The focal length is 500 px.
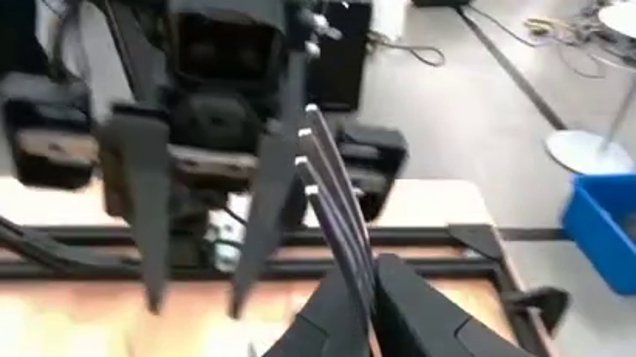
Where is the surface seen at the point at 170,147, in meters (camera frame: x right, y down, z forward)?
(-0.069, -0.014, 0.237)

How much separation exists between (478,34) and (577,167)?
5.173 ft

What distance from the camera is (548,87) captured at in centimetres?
292.6

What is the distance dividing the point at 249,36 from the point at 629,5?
7.782ft

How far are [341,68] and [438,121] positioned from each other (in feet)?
1.877

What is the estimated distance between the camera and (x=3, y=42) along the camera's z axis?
2006mm

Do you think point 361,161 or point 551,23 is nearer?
point 361,161

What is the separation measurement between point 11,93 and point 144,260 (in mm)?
94

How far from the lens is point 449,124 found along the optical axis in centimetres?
254.3

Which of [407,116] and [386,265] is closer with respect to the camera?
[386,265]

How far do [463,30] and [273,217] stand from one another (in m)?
3.647

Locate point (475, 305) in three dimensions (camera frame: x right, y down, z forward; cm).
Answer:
(18.2, 14.6, 57.2)

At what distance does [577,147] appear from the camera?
239.7 cm

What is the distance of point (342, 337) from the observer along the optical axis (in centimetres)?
6.7

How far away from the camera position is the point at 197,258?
574mm

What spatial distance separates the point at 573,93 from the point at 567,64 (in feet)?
1.310

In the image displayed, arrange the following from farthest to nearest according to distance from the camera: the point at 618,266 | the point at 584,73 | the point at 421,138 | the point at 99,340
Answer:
the point at 584,73 > the point at 421,138 > the point at 618,266 > the point at 99,340

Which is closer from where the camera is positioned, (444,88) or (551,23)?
(444,88)

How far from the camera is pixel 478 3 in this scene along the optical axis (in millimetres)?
4006

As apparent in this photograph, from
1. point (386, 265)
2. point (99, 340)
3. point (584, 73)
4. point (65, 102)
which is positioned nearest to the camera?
point (386, 265)

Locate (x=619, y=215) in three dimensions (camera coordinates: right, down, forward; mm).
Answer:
(1168, 144, 1925)

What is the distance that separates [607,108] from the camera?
2.760 meters

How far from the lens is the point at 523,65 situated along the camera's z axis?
3.137 metres
